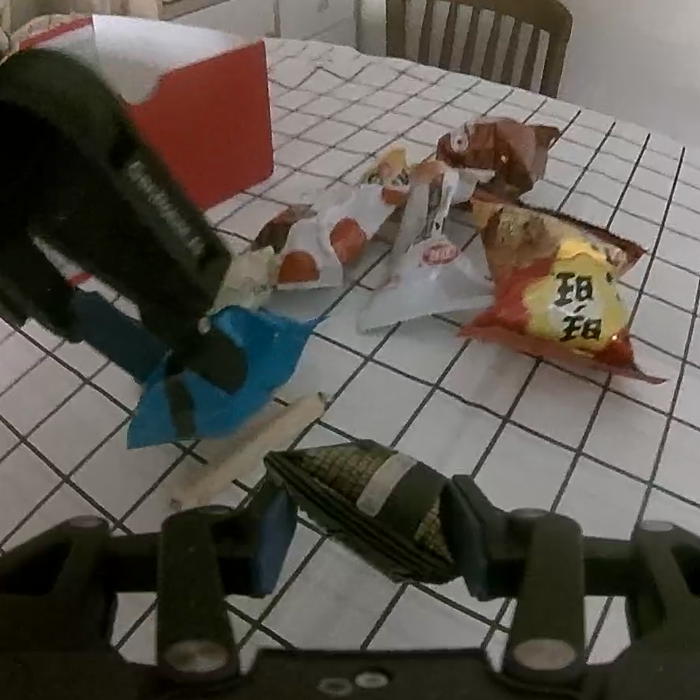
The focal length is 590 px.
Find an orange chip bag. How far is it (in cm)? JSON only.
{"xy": [559, 307], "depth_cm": 25.5}
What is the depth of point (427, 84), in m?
0.564
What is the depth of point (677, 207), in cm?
41.6
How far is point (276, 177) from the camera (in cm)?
42.0
